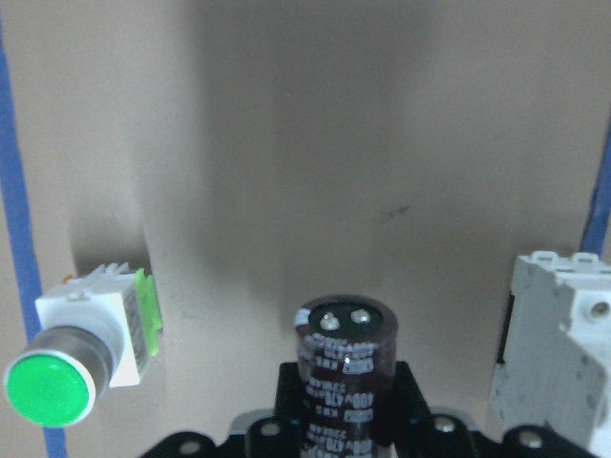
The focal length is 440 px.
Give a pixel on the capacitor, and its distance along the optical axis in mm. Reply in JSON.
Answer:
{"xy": [343, 367], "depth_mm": 126}

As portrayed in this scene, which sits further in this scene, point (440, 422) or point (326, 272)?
point (326, 272)

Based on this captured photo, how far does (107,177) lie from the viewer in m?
0.177

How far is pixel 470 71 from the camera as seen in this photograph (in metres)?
0.171

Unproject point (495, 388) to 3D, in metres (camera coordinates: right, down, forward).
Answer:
(0.088, 0.076, 0.207)

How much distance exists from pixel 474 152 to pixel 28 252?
0.190m

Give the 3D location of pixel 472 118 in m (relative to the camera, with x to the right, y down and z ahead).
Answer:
(0.065, -0.044, 0.176)

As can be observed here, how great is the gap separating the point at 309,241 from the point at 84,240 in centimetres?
9.4

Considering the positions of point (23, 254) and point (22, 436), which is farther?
point (22, 436)

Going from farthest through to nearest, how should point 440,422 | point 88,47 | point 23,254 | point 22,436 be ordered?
point 22,436 > point 23,254 > point 88,47 > point 440,422

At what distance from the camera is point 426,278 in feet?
0.639

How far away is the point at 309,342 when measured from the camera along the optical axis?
0.129 meters

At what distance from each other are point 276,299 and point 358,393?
0.074 metres

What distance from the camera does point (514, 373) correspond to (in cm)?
19.3

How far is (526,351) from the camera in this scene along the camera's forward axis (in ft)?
0.601

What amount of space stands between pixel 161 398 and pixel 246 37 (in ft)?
0.535

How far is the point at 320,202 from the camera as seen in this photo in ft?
0.602

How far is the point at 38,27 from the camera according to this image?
0.528ft

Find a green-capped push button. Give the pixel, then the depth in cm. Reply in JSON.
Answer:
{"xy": [82, 348], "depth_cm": 13.7}
